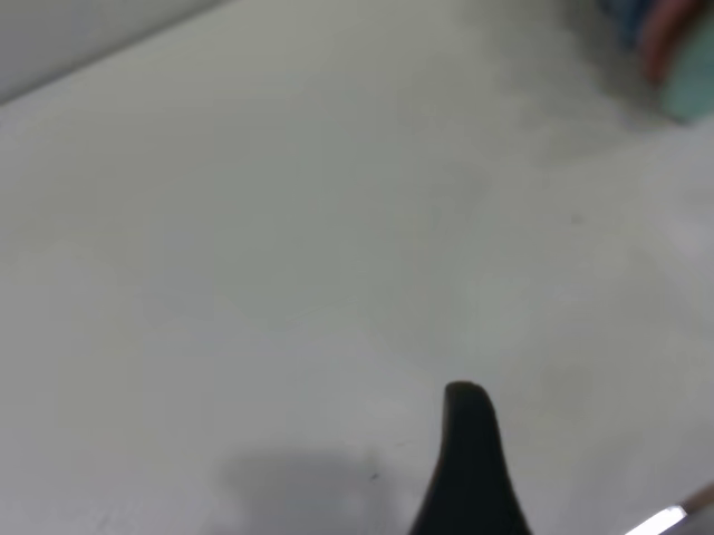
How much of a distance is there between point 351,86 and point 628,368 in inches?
13.59

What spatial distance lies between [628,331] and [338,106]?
0.321 metres

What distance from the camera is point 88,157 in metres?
0.586

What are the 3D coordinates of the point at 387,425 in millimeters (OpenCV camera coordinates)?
(19, 122, 558)

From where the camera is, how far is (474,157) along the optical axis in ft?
2.012

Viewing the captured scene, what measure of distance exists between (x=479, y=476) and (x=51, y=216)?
0.557 metres

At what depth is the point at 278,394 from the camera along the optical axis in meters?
0.557

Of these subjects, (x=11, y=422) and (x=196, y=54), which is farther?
(x=196, y=54)

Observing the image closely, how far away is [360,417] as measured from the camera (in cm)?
55.8

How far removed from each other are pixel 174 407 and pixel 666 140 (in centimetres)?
49.3

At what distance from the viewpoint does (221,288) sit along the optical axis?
1.875ft

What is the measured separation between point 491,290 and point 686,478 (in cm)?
22.0

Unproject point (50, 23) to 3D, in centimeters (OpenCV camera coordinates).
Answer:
(-25.3, -20.4, 55.6)

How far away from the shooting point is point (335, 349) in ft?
1.862

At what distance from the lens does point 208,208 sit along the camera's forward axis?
1.918 feet

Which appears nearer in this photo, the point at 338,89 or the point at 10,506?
the point at 10,506

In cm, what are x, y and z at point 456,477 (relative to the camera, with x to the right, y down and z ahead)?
(1.3, 2.8, 9.5)

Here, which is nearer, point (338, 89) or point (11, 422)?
point (11, 422)

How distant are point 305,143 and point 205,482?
296 millimetres

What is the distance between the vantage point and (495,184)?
2.000 ft

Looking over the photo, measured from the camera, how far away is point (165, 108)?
60.1 cm
